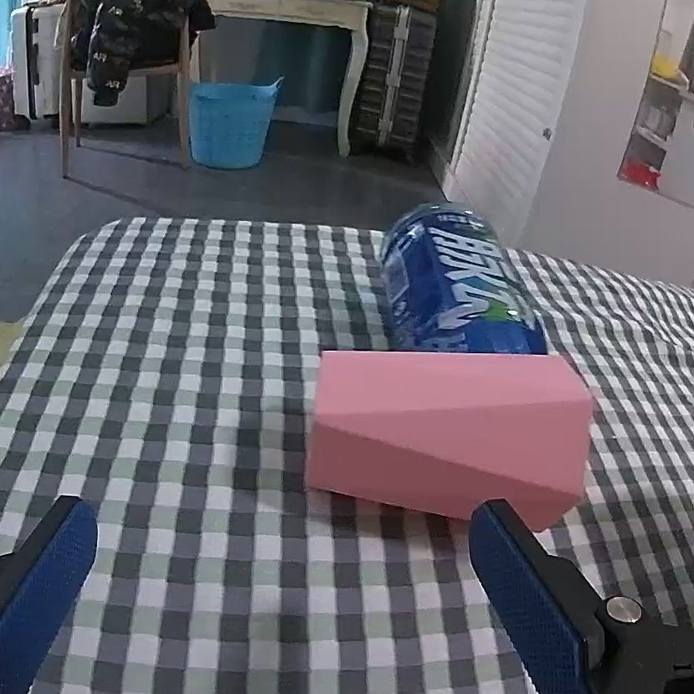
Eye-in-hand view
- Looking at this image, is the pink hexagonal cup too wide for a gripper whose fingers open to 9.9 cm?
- No
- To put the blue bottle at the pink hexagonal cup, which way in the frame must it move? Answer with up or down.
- Down
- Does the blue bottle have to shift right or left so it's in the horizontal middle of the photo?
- Left
